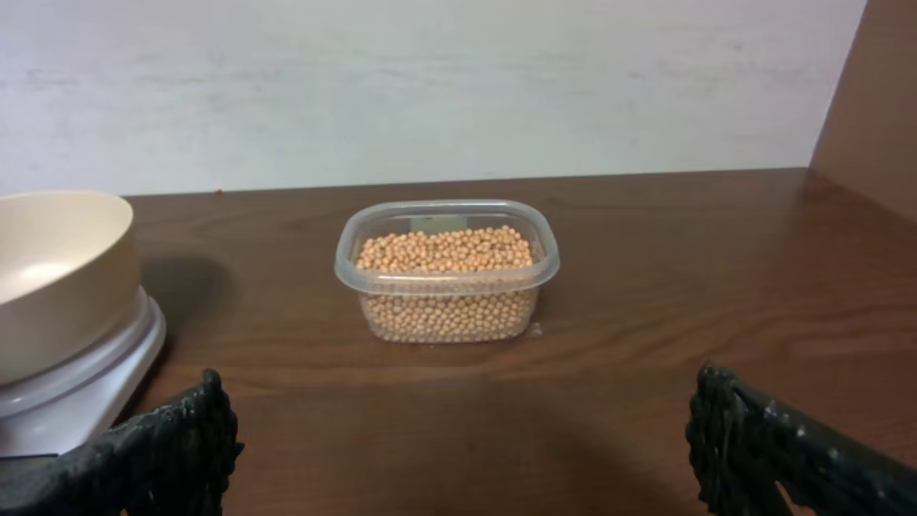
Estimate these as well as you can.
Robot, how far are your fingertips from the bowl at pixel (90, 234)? 37.6 cm
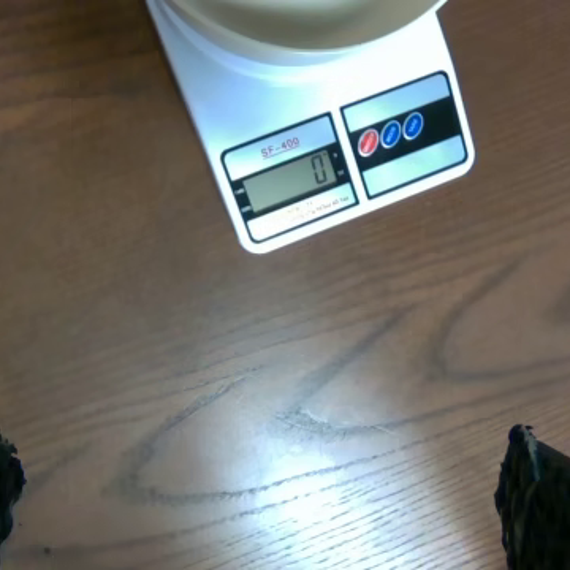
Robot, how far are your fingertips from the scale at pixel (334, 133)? 23.5 cm
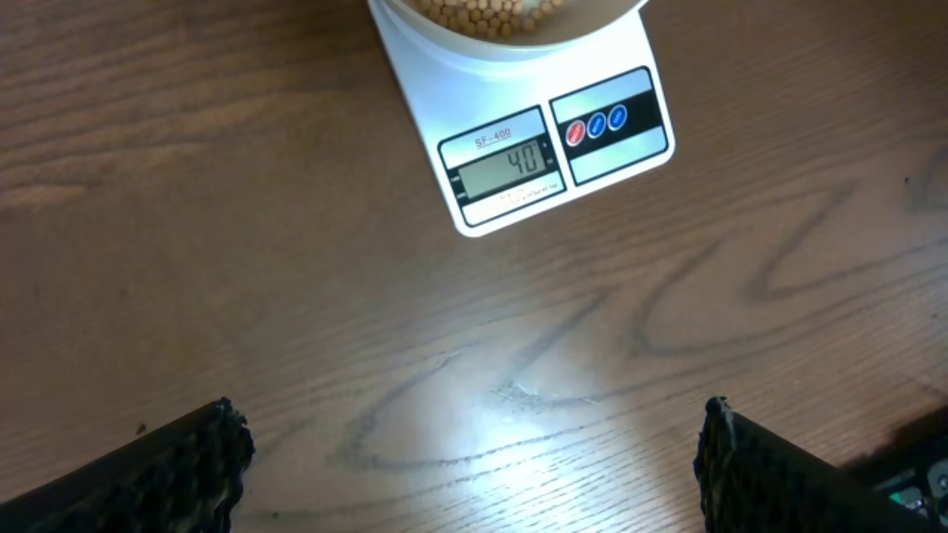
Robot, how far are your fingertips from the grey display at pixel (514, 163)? 22.1 cm
